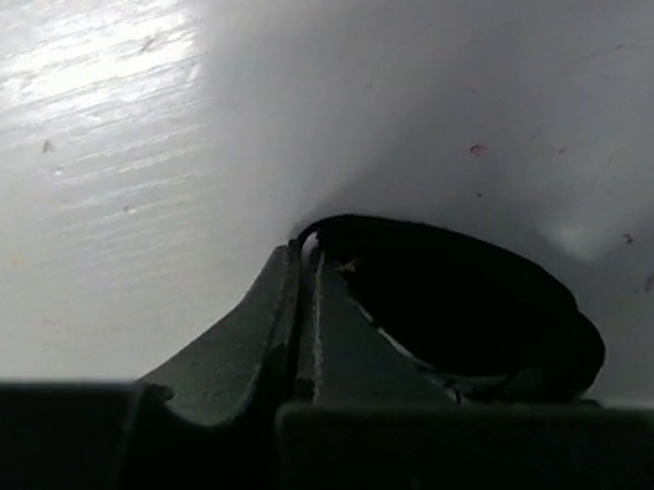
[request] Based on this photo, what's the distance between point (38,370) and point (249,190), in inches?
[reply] 3.0 in
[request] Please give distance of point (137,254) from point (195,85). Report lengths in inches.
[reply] About 1.7 in, straight-line.
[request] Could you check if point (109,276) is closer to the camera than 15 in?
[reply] yes
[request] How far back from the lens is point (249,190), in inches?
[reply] 5.7 in, roughly.
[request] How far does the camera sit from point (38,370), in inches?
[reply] 7.0 in or so.
